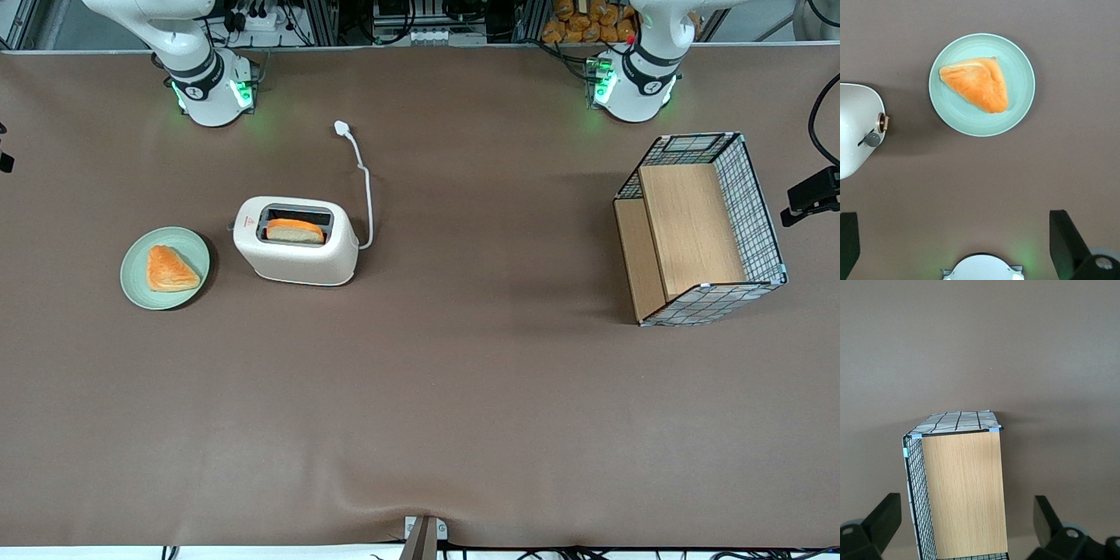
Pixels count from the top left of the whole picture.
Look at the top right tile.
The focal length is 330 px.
The approach depth from the fingertips to the tiny dark-grey lever button at 871,139 is about 0.36 metres.
The TCP must translate sideways to align with the tiny dark-grey lever button at 871,139, by 0.16 metres left.
